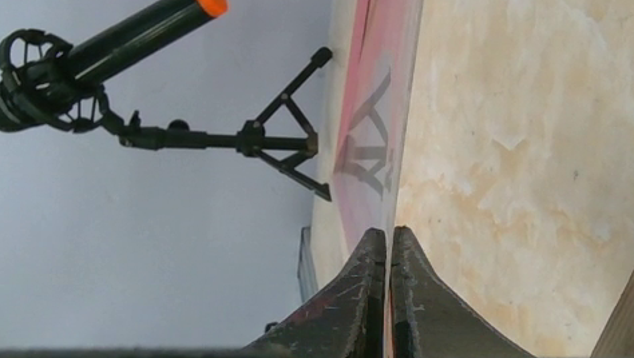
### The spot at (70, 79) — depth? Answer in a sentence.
The camera is 515 millimetres from the spot at (70, 79).

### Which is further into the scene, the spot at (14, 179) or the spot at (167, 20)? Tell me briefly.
The spot at (14, 179), by depth.

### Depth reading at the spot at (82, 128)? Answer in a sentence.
The camera is 535 millimetres from the spot at (82, 128).

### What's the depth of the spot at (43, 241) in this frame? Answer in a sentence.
The spot at (43, 241) sits about 765 millimetres away.

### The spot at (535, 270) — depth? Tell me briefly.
Estimated at 176 millimetres.

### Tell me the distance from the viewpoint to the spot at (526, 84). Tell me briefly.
Estimated at 185 millimetres.

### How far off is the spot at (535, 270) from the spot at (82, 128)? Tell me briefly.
Close to 455 millimetres.

